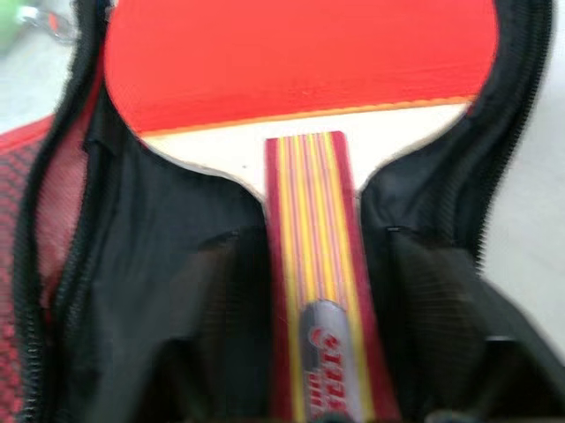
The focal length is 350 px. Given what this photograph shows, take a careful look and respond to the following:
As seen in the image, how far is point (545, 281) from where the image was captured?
0.327 ft

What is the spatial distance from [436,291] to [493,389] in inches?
0.80

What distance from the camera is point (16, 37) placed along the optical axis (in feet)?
0.599

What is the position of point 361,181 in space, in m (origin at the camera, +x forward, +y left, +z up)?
(0.101, -0.024, 0.009)

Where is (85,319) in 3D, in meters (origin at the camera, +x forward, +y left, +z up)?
(0.110, 0.062, -0.035)

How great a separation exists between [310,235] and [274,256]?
0.036ft

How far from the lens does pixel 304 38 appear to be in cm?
12.4

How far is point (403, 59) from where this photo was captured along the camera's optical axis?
0.381ft

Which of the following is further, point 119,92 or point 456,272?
point 119,92

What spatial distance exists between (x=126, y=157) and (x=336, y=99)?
8.1 centimetres

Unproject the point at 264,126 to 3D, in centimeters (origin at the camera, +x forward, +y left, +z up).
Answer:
(11.4, 0.4, 2.8)

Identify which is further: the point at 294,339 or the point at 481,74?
the point at 481,74

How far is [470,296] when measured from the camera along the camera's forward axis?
66mm

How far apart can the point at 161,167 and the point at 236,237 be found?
5.3cm

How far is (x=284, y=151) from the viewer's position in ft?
0.352

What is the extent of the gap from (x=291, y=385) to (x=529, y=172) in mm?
99

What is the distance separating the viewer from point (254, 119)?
4.56 inches

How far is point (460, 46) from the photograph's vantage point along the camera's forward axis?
0.379ft

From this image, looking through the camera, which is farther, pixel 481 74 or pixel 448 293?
pixel 481 74

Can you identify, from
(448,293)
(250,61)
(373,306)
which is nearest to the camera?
(448,293)

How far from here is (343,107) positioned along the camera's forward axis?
0.113 meters

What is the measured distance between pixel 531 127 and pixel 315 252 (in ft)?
0.288

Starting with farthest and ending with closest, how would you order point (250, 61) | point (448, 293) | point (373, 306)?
point (250, 61)
point (373, 306)
point (448, 293)
